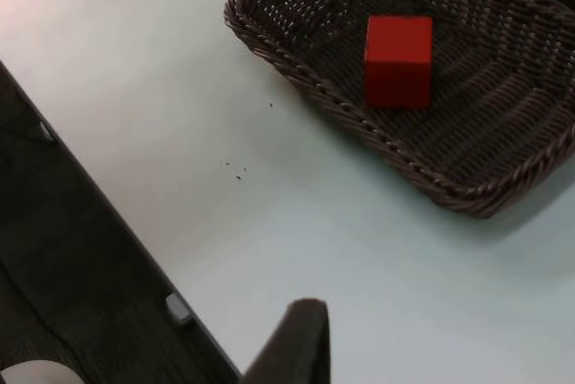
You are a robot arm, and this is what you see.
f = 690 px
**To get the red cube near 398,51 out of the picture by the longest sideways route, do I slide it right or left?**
Left

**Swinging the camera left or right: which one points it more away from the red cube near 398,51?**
Left

